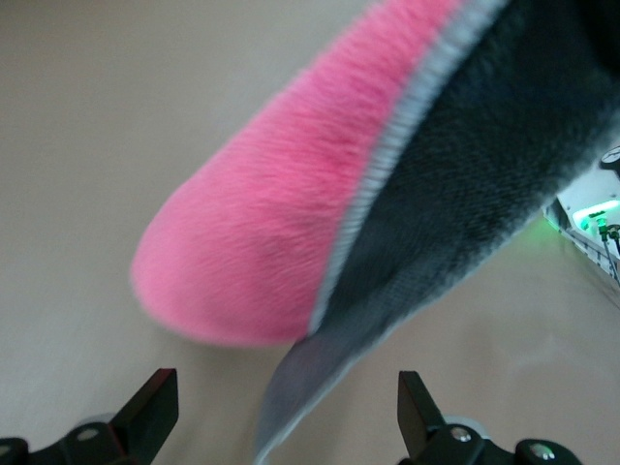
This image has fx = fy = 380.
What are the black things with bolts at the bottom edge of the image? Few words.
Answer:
The gripper's fingers
At what distance from the camera does the towel located at <320, 223> appear (mm)? A rough figure will do.
Answer:
155 millimetres.
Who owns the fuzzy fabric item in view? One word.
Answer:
Unknown
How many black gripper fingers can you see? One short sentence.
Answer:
There are two black gripper fingers.
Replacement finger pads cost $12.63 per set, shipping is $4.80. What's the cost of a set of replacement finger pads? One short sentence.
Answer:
A set of replacement finger pads costs $12.63.
Find the distance between point <455, 349> and the towel located at <320, 223>. Use mm. A rough figure will do.
Answer:
432 millimetres.
